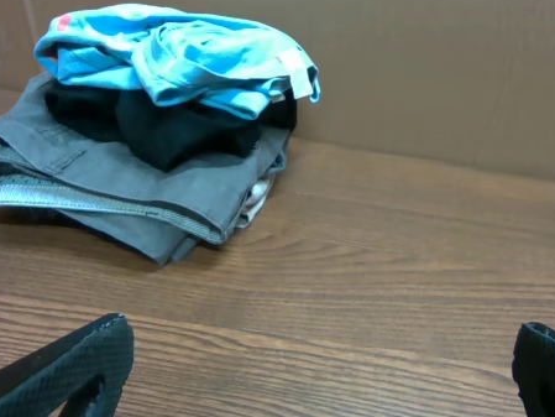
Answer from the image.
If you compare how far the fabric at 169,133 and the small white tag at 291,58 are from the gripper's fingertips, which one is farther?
the small white tag
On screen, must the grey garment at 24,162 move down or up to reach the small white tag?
up
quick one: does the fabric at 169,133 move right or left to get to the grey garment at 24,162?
left
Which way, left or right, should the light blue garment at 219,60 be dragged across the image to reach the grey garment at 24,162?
left
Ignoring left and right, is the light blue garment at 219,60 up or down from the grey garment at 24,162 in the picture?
up
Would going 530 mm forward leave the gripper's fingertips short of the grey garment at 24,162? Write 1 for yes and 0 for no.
0
